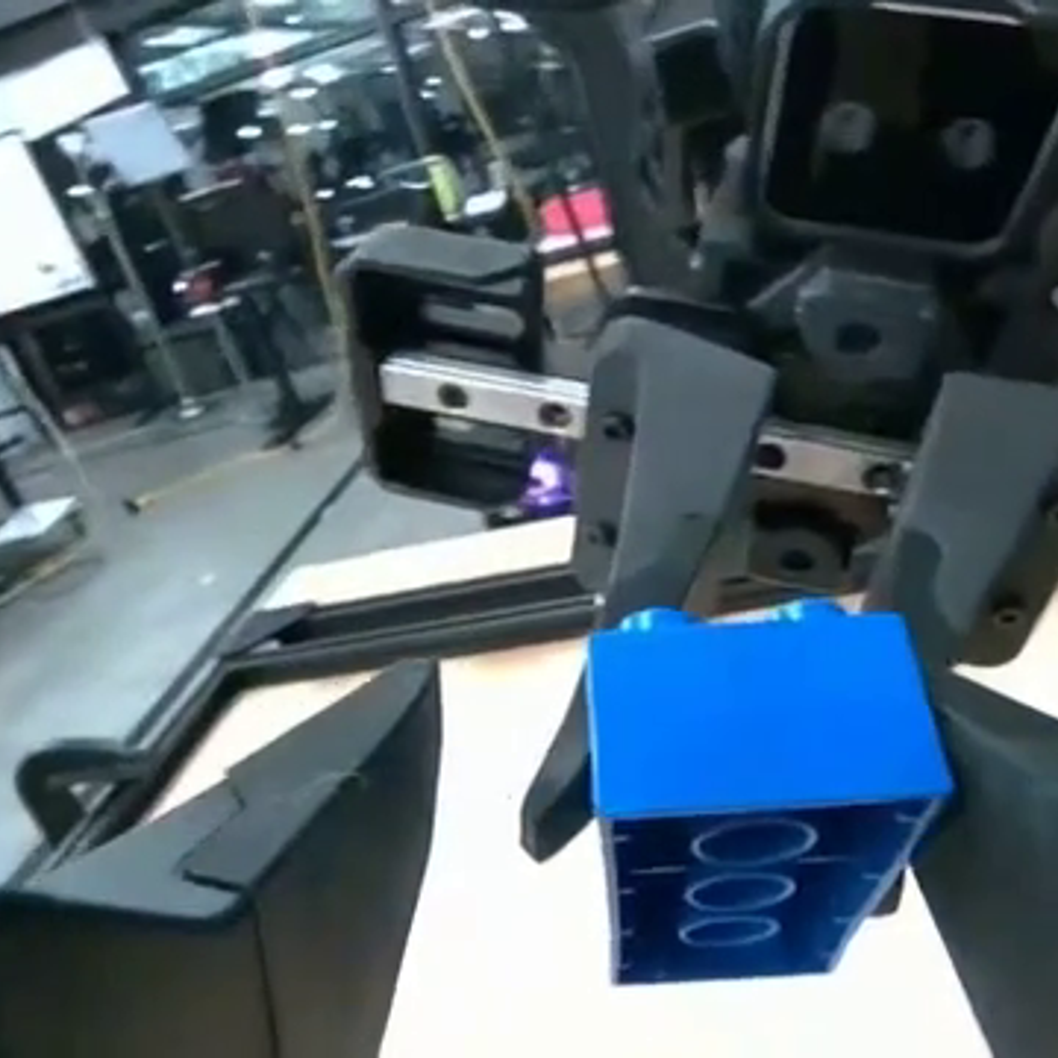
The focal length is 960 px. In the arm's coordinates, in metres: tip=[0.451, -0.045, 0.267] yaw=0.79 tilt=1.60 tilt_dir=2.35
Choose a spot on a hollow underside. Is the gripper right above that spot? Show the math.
Hollow underside: at (721, 880)
Where the gripper would land: (712, 931)
Gap right in the image ≈ 0.003 m
Gap up in the image ≈ -0.015 m (measured parallel to the ground, though from here the point appears above the landing spot)
Image right, in the arm's axes = (cos(yaw), sin(yaw)) = (cos(0.79), sin(0.79)) = (0.704, 0.710)
Image up, in the arm's axes = (-sin(yaw), cos(yaw)) = (-0.710, 0.704)
Move = gap right · image right + gap up · image up = 0.003 · (0.704, 0.710) + (-0.015) · (-0.710, 0.704) = (0.013, -0.008) m
Goal = tip + move = (0.451, -0.045) + (0.013, -0.008) = (0.464, -0.053) m
Distance to move = √(0.013² + (-0.008)²) = 0.015 m
Lined up (within 0.02 m)? 0.015 < 0.02, so yes
